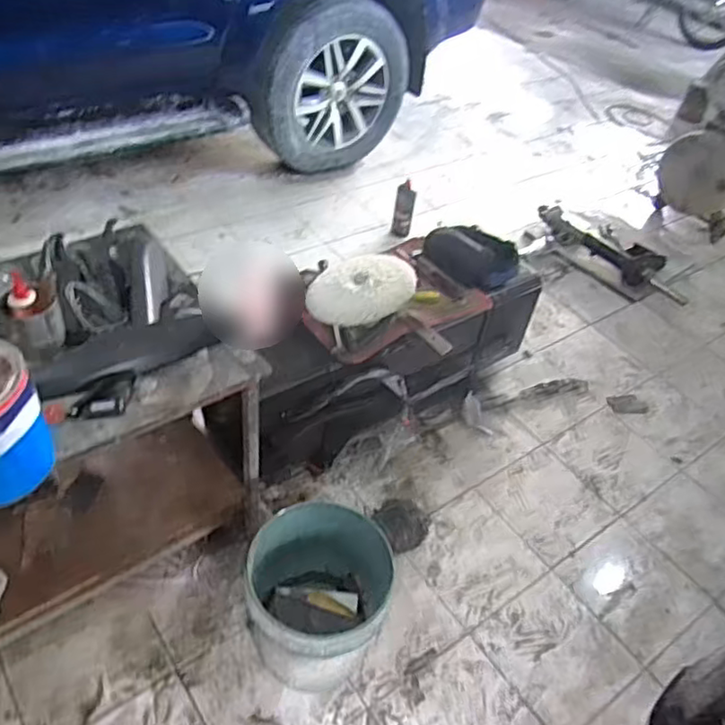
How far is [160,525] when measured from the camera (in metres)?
1.66

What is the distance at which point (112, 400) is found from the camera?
1.19 metres

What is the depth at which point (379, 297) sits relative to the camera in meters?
1.52

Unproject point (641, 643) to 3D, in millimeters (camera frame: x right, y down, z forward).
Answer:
(724, 731, 1691)

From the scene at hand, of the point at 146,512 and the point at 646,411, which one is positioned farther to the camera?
the point at 646,411

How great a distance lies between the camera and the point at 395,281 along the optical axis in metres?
1.56

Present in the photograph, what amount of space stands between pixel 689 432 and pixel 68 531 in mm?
2133

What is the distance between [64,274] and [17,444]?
1.834 feet

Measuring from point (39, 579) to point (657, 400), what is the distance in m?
2.21

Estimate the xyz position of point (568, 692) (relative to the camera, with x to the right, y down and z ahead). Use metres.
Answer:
(0.490, 0.785, 1.549)

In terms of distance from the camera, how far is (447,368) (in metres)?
2.14

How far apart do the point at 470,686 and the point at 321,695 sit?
34.7cm

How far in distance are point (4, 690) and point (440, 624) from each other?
991 mm

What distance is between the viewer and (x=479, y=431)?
7.218 feet

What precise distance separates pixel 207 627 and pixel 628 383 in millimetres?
1852

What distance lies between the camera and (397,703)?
4.830ft

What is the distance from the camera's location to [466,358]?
85.23 inches

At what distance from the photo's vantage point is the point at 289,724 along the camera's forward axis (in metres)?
1.41

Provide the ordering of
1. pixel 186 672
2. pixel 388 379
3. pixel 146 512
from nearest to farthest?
pixel 186 672 < pixel 146 512 < pixel 388 379

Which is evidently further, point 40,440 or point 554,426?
point 554,426

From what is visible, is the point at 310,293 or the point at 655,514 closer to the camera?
the point at 310,293

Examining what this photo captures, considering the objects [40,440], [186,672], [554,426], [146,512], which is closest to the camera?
[40,440]

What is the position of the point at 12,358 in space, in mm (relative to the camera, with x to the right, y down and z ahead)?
(-524, -6, 973)
